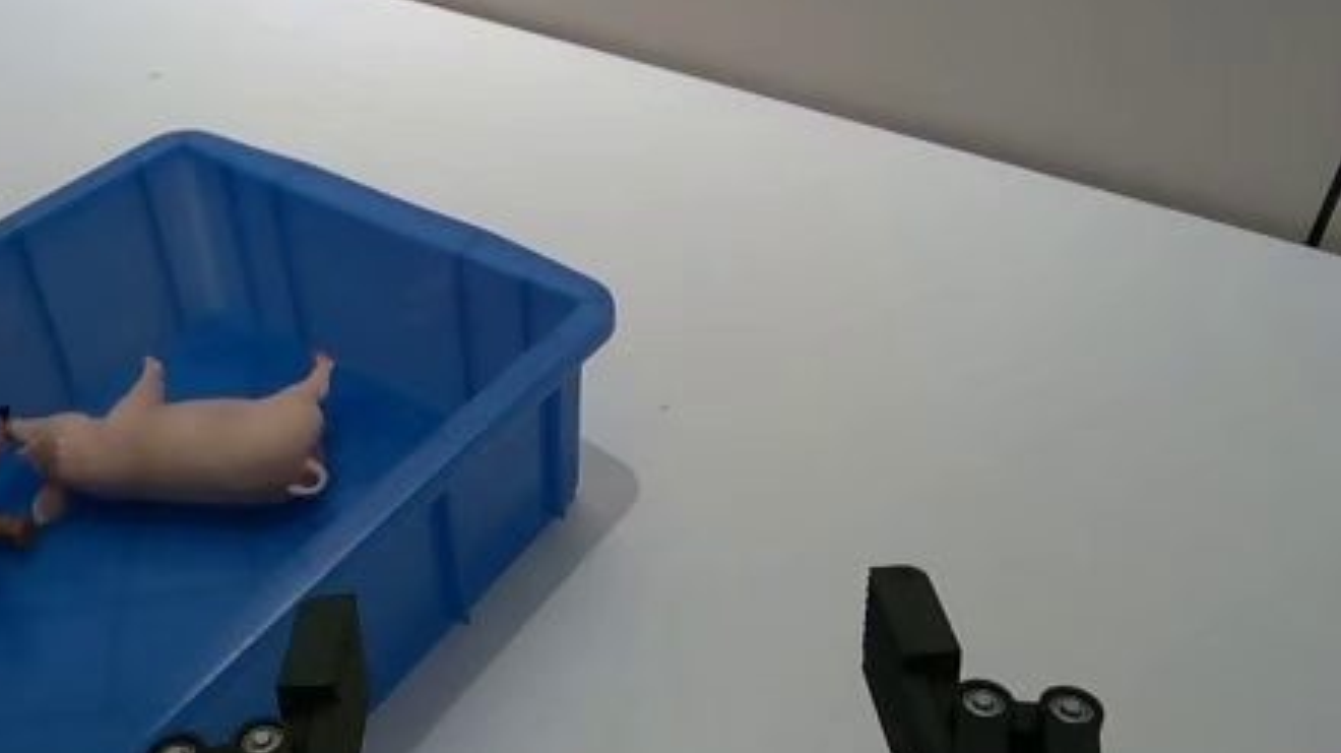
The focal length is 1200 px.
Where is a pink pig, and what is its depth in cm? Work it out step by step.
Location: (208, 452)
Edge pixels: (18, 447), (322, 419)
Size in pixels = sqrt((322 - 18)^2 + (447 - 419)^2) = 305 px
Real size ≈ 8.9 cm
Distance from the camera = focal length * real size / size in pixels = 1200 * 8.9 / 305 = 35.0 cm
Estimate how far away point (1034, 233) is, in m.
0.469
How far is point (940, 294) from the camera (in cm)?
44.5
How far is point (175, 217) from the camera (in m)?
0.403
